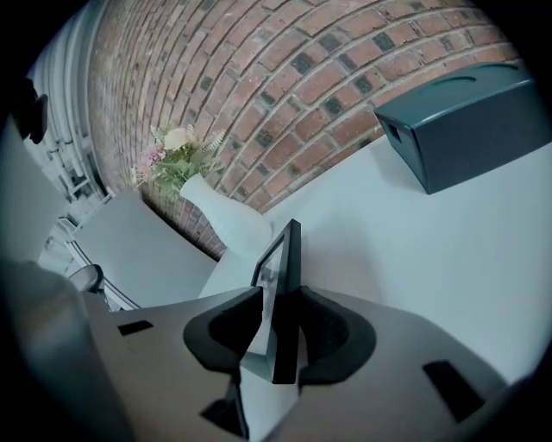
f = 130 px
From the viewpoint of this photo, the point at (299,124) is 27.2cm away.
The point at (173,209) lies at roughly 68.9cm from the camera.
Seen from the camera, the point at (385,124) lies at a depth of 13.0cm.
The point at (266,174) appears at a camera distance of 39.0cm.
The depth of the point at (374,120) is 21.4cm.
The depth of the point at (235,103) is 26.3cm.
As far as I can tell, the point at (325,111) is 23.7cm from the camera.
